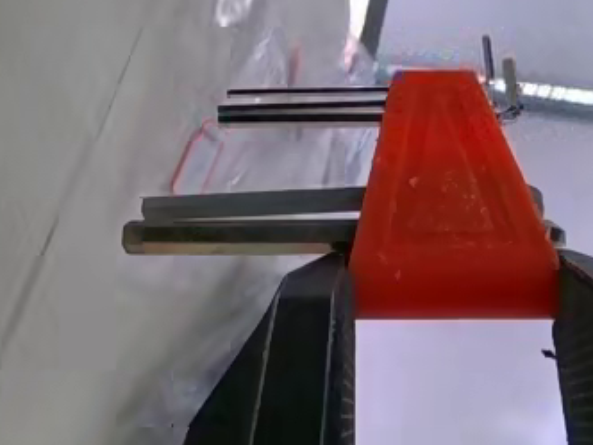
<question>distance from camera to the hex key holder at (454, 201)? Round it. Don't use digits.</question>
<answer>Ten centimetres</answer>
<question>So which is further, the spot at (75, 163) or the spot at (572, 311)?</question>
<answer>The spot at (75, 163)</answer>
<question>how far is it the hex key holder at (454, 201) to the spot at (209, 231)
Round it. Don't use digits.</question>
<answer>Four centimetres</answer>
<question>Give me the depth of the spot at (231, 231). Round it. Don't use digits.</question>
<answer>Eleven centimetres</answer>
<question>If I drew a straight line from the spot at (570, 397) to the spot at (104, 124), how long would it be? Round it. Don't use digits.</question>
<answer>Twenty-two centimetres</answer>
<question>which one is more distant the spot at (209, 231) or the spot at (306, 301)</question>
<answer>The spot at (209, 231)</answer>
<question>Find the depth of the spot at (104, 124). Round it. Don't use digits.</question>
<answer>Twenty-six centimetres</answer>
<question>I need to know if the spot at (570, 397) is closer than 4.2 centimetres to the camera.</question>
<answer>No</answer>
